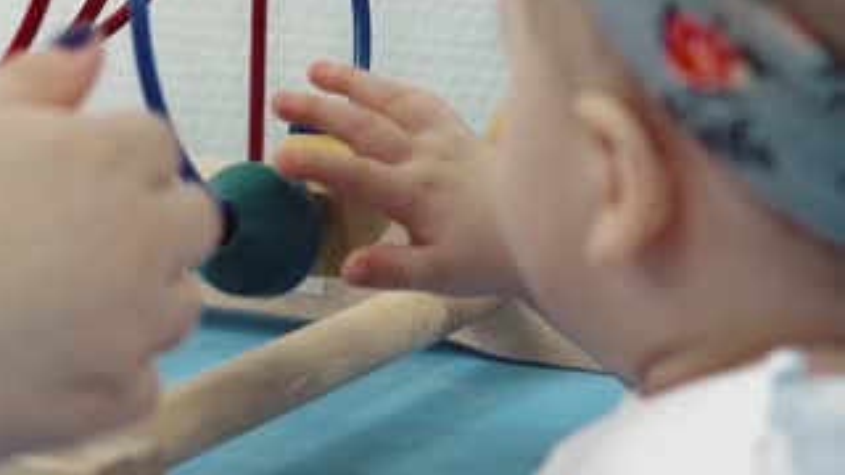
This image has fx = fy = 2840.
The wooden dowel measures 1.9 cm across.
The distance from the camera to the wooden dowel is 78.0 cm.
